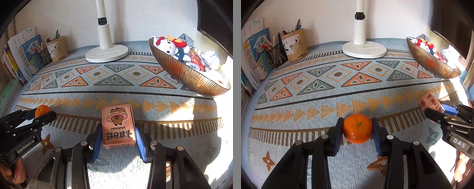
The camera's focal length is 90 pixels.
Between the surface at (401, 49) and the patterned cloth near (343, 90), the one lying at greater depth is the surface at (401, 49).
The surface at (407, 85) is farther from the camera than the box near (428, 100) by 5.2 centimetres.
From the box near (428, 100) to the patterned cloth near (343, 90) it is 16.9 centimetres.
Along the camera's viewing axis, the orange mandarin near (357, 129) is 9.1 centimetres out.
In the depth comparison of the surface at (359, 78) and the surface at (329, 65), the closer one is the surface at (359, 78).
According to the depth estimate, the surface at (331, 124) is 12.6 centimetres from the camera.
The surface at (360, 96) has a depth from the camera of 16.0 centimetres.
